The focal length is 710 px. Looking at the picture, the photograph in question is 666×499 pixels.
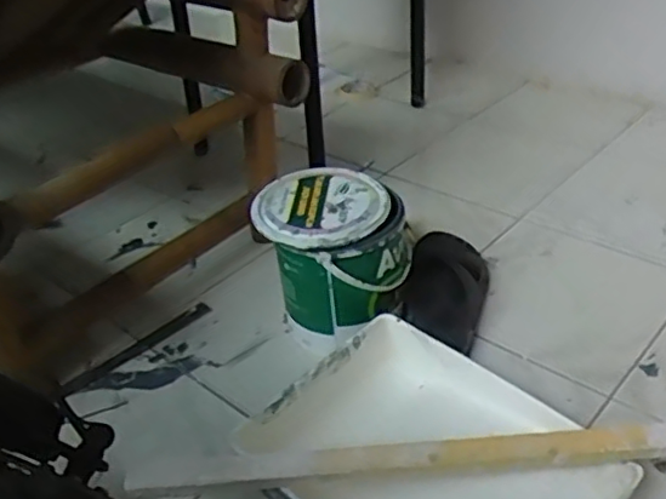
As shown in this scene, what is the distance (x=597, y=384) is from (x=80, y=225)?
0.985m

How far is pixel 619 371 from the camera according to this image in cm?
92.7

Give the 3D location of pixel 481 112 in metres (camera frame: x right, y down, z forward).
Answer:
(0.340, -0.317, 1.639)

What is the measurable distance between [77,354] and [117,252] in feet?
1.070

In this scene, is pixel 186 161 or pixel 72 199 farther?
pixel 186 161

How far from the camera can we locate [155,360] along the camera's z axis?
104.3cm

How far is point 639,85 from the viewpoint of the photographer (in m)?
1.641

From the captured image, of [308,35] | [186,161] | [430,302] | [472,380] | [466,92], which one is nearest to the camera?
[472,380]

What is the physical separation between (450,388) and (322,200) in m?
0.297

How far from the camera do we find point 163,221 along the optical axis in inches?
54.40

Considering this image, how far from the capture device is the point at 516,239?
121.6cm

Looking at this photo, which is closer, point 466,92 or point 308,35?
point 308,35

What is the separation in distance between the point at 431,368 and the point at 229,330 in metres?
0.325

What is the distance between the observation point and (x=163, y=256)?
3.642 ft

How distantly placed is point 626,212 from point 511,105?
0.507 metres

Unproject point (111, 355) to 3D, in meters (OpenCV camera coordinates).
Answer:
(-0.331, 0.158, 1.061)

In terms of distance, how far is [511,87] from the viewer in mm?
1721

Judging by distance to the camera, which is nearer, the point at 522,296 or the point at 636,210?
the point at 522,296

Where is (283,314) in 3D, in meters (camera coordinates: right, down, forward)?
(-0.076, 0.100, 1.095)

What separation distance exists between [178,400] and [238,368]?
3.77 inches

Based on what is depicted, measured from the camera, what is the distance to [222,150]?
4.833 feet

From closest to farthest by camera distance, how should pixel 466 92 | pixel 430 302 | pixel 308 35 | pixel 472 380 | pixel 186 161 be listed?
pixel 472 380
pixel 430 302
pixel 308 35
pixel 186 161
pixel 466 92

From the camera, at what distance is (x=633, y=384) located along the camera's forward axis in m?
0.910
